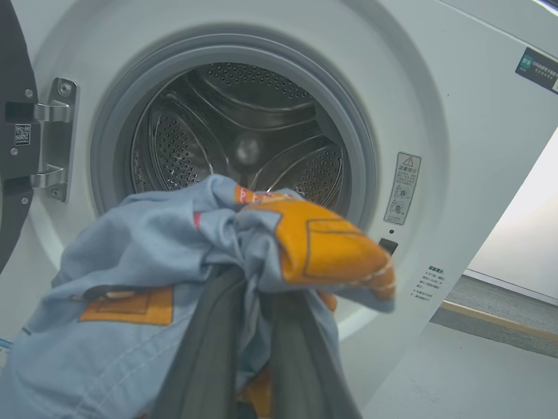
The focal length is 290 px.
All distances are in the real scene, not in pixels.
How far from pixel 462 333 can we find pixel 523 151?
1189mm

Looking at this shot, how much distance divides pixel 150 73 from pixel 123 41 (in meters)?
0.038

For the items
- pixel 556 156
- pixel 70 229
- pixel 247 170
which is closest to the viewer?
pixel 70 229

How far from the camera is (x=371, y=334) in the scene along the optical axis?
39.2 centimetres

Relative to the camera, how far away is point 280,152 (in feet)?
2.124

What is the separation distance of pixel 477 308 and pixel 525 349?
0.978 ft

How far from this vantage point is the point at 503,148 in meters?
0.303

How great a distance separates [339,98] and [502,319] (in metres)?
1.370

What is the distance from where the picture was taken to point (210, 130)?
0.624 meters

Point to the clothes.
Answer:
(139, 262)

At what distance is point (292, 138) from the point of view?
633 mm

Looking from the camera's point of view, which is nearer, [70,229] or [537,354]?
[70,229]

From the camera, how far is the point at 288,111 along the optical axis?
60.5 cm

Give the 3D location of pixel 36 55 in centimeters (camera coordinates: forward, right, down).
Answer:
(25.0, -23.4, -14.9)

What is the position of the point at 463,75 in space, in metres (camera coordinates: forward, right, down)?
(0.277, 0.175, -0.128)

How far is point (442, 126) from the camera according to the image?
29.5 cm

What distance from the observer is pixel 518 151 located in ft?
0.998
